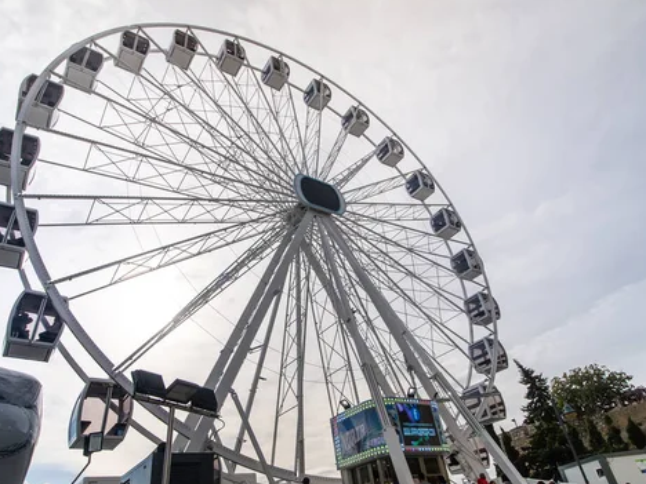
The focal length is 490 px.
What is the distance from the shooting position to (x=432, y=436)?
17557 millimetres

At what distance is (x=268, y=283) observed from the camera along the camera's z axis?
16.0 m

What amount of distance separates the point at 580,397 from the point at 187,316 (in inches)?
2064

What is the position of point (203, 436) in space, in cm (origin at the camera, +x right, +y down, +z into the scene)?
(-299, 487, 1210)

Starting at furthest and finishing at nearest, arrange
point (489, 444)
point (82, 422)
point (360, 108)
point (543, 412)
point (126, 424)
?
point (543, 412)
point (360, 108)
point (489, 444)
point (126, 424)
point (82, 422)

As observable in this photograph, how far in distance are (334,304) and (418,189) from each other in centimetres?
892

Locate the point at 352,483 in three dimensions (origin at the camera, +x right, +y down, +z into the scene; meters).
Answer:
(1.02, 8.39, 17.00)

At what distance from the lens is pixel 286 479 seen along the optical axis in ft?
58.6

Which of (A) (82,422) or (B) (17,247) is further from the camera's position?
(B) (17,247)

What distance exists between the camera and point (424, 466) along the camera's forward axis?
16985 millimetres

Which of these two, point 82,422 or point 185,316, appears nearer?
point 82,422

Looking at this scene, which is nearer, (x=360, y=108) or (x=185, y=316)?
(x=185, y=316)

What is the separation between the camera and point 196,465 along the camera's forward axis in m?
6.91

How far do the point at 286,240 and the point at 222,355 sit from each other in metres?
5.05

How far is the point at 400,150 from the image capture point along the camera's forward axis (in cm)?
2347

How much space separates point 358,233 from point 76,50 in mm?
11989

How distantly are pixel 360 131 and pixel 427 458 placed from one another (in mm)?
14157

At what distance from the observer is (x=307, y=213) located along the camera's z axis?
17858 millimetres

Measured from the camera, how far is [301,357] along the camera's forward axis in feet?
58.8

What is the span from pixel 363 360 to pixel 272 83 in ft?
41.6

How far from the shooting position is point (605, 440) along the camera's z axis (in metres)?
40.9

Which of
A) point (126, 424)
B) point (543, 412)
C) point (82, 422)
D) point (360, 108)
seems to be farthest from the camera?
point (543, 412)

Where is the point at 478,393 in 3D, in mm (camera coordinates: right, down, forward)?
(5957, 5835, 18964)
